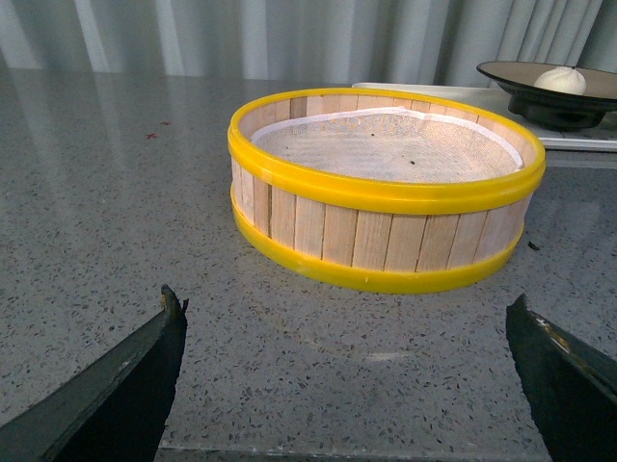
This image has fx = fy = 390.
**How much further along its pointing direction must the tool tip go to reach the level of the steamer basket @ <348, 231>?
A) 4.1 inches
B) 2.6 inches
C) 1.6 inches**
A

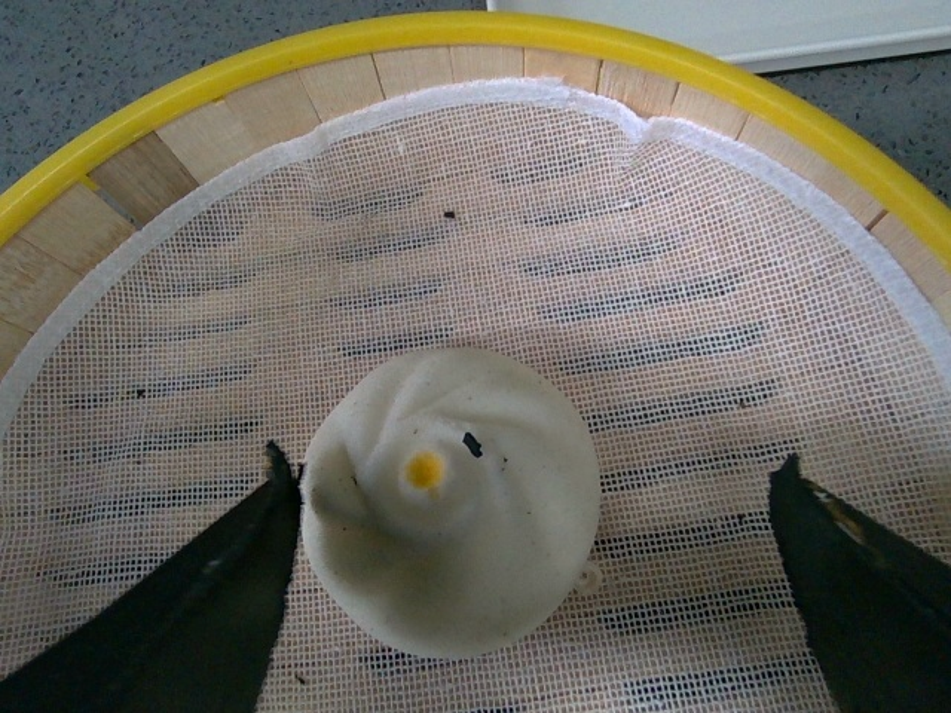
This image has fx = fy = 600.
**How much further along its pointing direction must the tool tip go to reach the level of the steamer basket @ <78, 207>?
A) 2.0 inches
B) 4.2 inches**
A

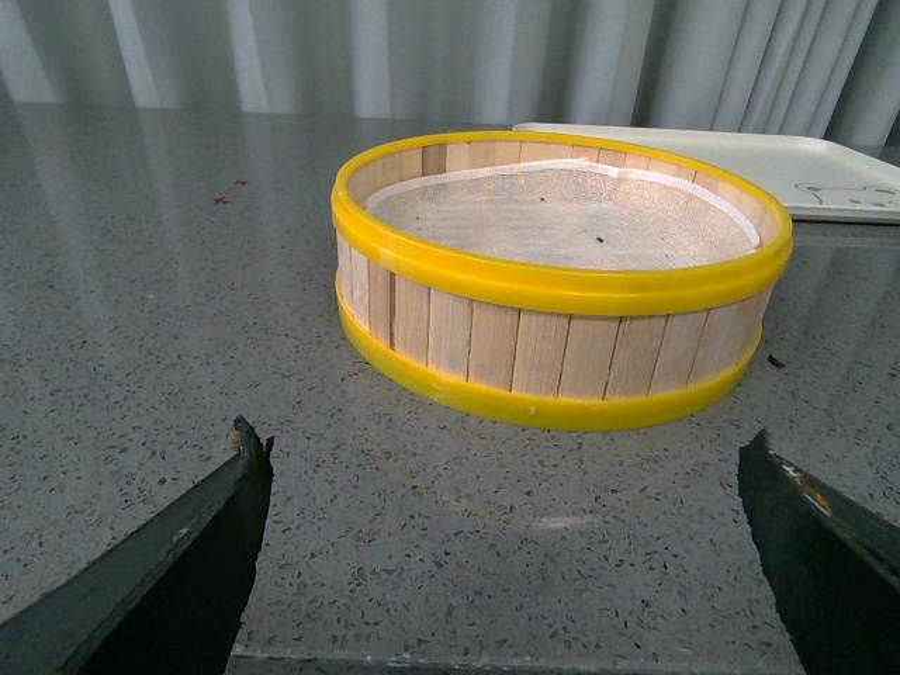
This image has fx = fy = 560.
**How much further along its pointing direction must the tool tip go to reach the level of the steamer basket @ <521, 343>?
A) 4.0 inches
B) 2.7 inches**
A

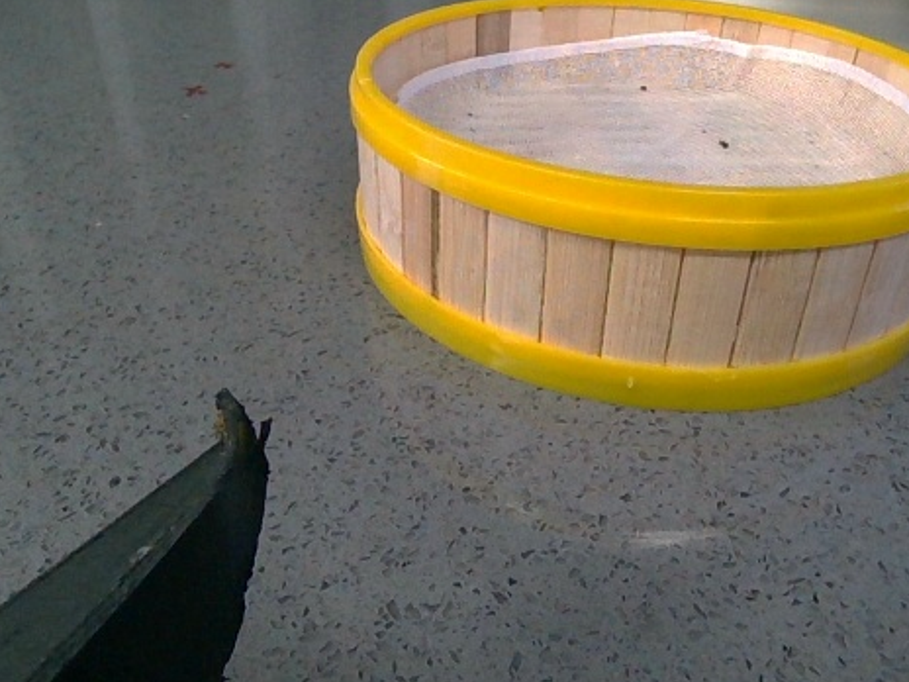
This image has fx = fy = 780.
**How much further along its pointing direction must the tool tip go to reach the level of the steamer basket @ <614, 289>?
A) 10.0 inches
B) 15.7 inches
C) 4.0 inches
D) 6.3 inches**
C

